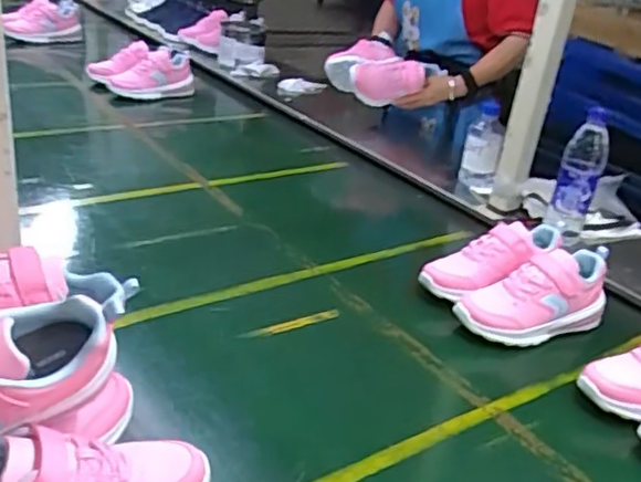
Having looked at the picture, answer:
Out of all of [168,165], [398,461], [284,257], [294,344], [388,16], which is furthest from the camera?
[388,16]

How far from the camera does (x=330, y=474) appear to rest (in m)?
0.681

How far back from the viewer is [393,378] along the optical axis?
0.820 meters

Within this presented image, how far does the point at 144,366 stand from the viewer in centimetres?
80.2

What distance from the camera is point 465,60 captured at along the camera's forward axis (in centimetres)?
173.7

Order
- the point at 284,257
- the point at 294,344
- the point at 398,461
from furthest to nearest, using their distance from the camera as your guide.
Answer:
the point at 284,257
the point at 294,344
the point at 398,461

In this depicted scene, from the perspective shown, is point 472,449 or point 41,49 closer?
point 472,449

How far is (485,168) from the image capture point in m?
1.400

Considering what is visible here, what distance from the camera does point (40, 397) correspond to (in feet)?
1.620

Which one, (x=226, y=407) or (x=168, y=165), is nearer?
(x=226, y=407)

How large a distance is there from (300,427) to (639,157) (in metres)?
1.872

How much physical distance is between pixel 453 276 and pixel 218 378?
0.392 meters

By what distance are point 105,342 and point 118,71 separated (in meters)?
1.452

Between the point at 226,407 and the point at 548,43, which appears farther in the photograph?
the point at 548,43

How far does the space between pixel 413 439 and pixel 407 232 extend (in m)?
0.760

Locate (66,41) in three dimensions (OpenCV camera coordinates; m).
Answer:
(-0.833, -0.655, 2.249)

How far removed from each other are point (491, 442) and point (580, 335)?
31.9cm

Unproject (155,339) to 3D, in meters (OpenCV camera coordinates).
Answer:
(-0.205, 0.123, 0.852)

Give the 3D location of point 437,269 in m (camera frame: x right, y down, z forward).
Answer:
(0.173, 0.042, 1.014)

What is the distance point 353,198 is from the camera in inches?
60.92

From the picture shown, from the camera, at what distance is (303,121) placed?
5.735 feet

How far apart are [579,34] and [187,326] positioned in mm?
2313

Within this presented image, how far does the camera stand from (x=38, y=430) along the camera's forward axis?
519mm
